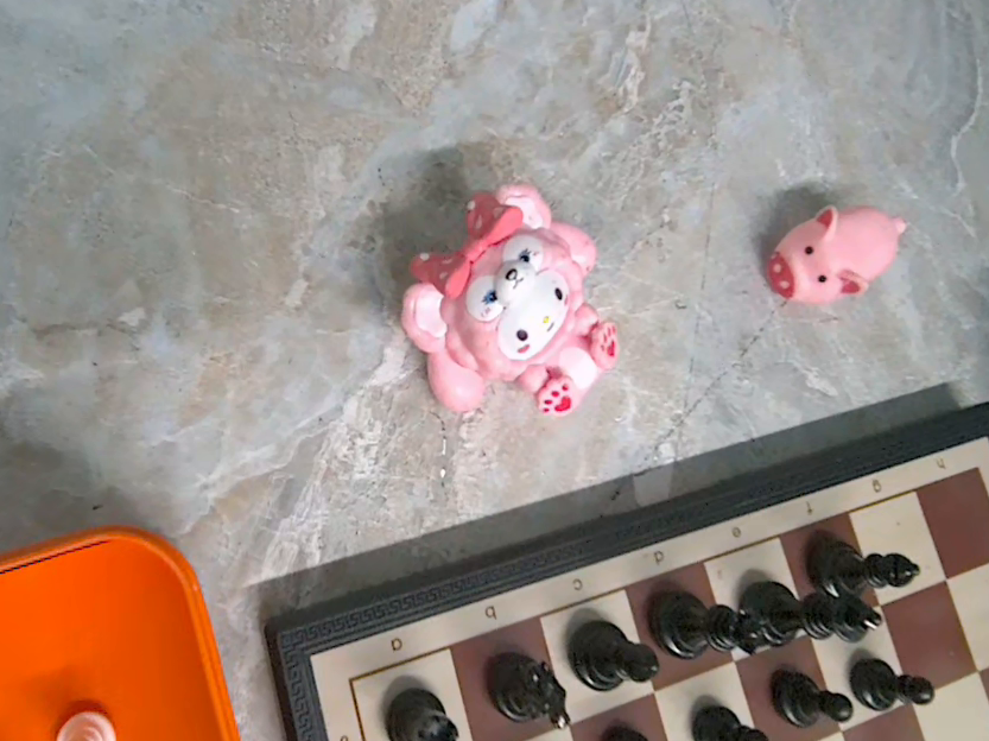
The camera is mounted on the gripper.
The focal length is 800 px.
If this photo were flipped vertically, top to bottom, would the pink figurine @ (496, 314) be on the right or left side of the pink pig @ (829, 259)?
Left

If the pink pig is going to bump into the pink figurine by moving sideways, it has to move which way in the picture, left or right?
Left

